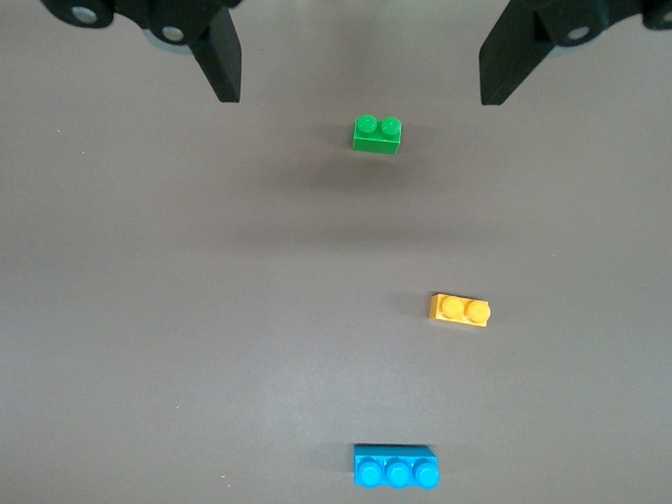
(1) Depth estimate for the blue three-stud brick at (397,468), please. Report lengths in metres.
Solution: 0.454
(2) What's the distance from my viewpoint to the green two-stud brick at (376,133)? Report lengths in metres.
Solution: 0.552
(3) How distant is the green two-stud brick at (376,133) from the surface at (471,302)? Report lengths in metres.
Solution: 0.254
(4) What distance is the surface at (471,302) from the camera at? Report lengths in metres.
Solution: 0.497
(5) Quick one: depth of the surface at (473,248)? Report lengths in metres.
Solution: 0.556
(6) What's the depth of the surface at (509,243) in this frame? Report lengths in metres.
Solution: 0.557
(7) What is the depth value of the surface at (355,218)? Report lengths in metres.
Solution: 0.566
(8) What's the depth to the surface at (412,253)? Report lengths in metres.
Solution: 0.555
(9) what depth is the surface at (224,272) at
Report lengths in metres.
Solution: 0.549
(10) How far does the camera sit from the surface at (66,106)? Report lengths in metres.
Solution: 0.607
